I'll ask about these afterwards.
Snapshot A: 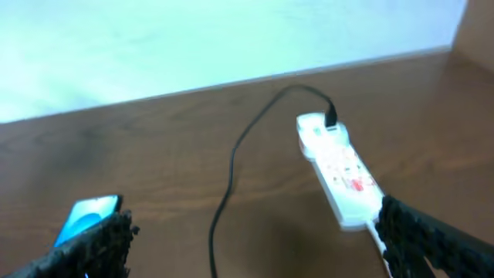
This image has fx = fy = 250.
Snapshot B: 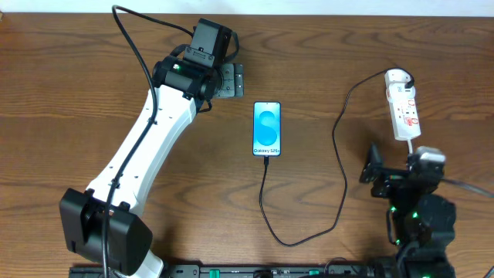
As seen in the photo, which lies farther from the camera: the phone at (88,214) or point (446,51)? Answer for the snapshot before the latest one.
Point (446,51)

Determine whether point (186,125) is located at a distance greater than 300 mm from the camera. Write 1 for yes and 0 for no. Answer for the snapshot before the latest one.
1

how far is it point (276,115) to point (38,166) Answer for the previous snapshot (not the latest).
475 mm

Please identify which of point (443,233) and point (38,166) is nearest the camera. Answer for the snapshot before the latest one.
Point (443,233)

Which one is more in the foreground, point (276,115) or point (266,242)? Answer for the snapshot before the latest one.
Point (266,242)

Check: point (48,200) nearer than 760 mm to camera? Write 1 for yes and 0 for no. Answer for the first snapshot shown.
1

